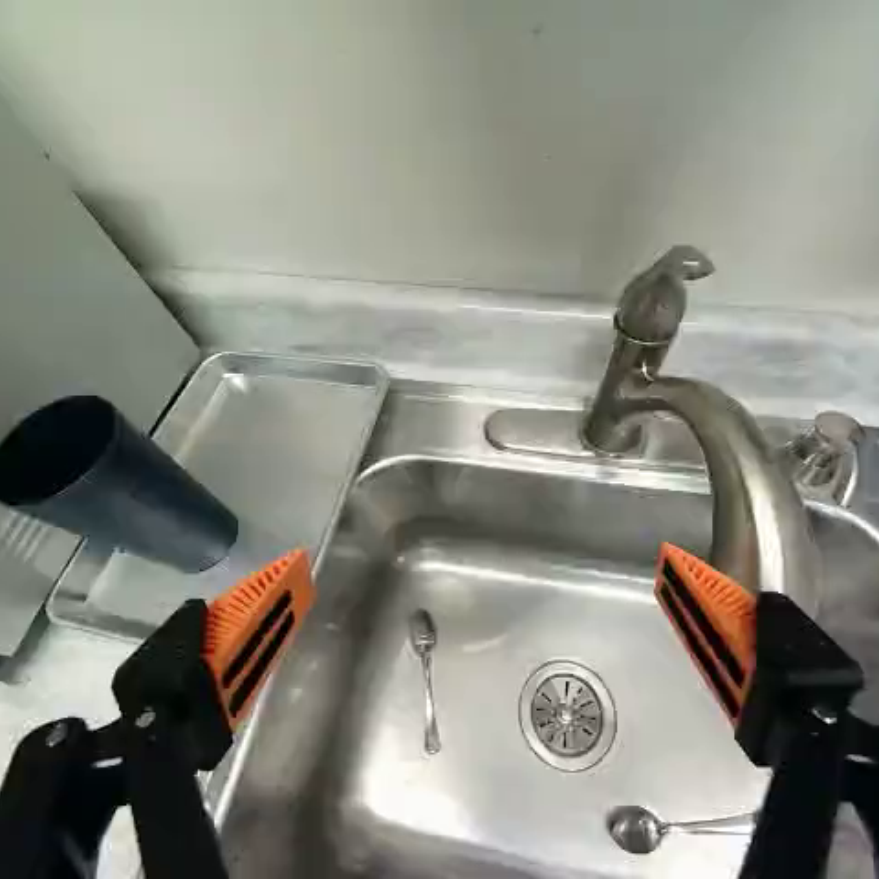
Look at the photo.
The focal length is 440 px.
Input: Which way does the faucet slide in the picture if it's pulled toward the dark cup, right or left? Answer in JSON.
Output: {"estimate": "left"}
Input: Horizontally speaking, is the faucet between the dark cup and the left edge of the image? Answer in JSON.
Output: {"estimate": "no"}
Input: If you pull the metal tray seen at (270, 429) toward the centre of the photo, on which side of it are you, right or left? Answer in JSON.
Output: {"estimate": "right"}
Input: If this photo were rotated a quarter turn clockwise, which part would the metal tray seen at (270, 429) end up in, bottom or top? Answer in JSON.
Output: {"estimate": "top"}
